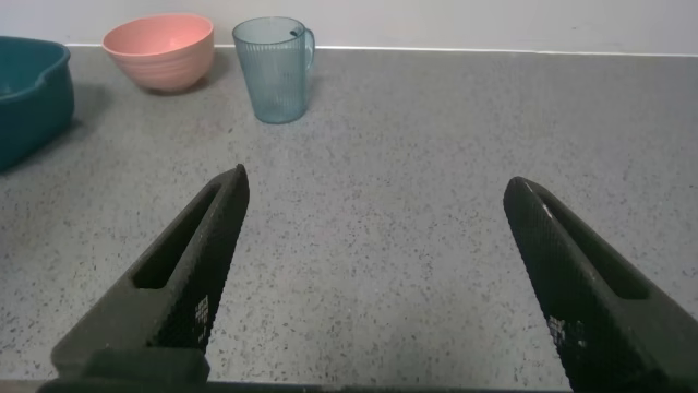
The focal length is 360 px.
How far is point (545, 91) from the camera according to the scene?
0.532 meters

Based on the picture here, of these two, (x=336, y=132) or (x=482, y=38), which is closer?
(x=336, y=132)

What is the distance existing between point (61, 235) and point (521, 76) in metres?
0.642

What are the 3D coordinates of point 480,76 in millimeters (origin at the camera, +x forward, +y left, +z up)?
(561, -213, 196)

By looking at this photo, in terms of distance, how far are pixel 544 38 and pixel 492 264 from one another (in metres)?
0.504

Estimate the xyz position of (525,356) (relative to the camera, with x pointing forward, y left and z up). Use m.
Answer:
(0.258, -0.131, -0.115)

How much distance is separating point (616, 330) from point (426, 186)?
0.319 m

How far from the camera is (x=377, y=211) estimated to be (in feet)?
1.175

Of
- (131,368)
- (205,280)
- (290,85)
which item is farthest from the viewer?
(290,85)

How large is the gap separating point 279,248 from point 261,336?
0.272 feet

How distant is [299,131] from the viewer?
1.488 ft

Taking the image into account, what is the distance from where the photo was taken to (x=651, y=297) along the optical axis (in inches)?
2.96

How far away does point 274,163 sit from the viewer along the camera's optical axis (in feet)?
1.343

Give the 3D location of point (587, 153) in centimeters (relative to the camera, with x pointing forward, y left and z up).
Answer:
(42.8, -29.4, 5.7)

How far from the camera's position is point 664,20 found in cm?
59.1

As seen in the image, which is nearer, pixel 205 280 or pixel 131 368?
pixel 131 368

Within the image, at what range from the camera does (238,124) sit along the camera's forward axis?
1.517ft

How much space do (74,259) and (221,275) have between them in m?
0.305

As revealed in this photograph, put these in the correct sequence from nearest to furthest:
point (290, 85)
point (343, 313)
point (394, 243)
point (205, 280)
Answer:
point (205, 280)
point (343, 313)
point (394, 243)
point (290, 85)

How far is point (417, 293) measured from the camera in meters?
0.294

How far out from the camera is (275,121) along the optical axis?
46.0cm

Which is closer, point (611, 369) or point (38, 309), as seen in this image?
point (611, 369)

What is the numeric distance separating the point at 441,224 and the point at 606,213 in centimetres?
17.4
